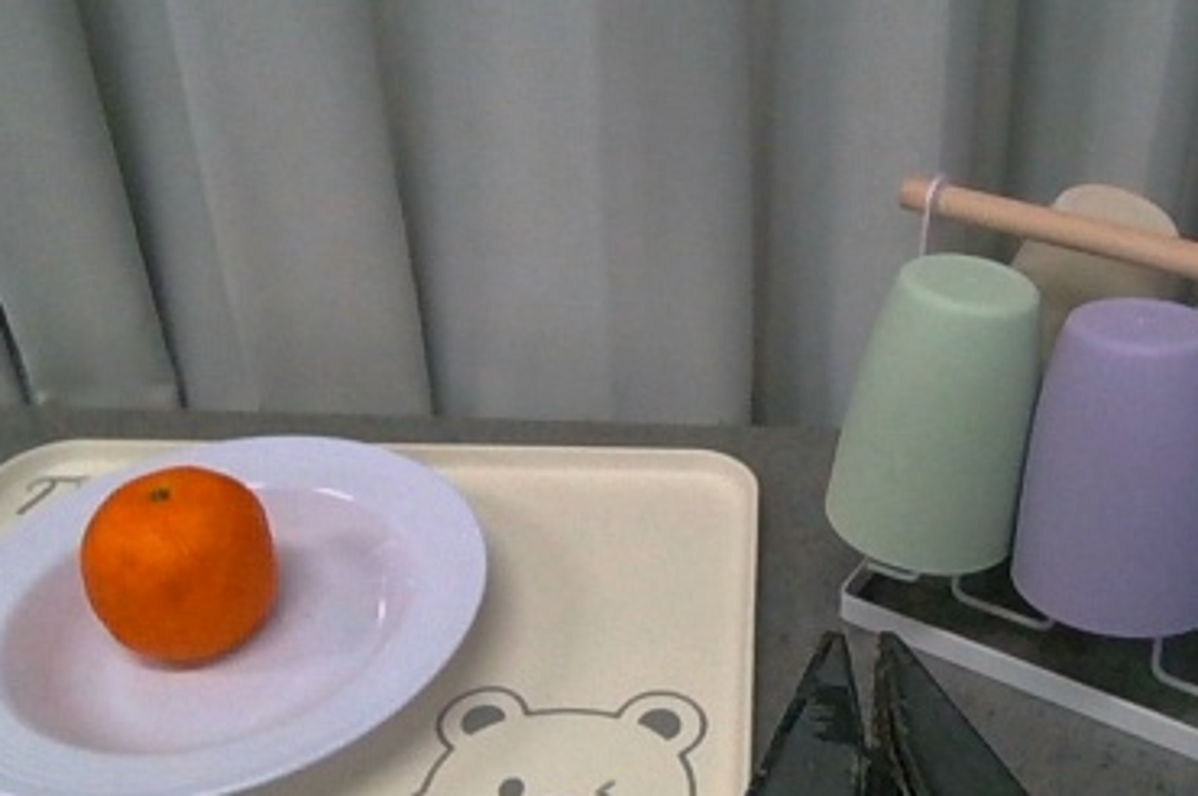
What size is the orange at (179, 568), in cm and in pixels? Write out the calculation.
Real size ~ 8.0 cm
Edges: (155, 471), (203, 662)
Size in pixels = sqrt((203 - 155)**2 + (662 - 471)**2) = 197 px
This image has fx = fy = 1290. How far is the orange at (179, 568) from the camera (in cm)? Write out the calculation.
Depth = focal length * real size / size in pixels = 1290 * 8.0 / 197 = 52.4 cm
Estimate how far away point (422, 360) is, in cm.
70.6
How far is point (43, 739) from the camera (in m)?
0.462
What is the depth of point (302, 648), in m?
0.538
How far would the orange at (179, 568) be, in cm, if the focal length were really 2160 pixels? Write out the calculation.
Depth = focal length * real size / size in pixels = 2160 * 8.0 / 197 = 87.7 cm
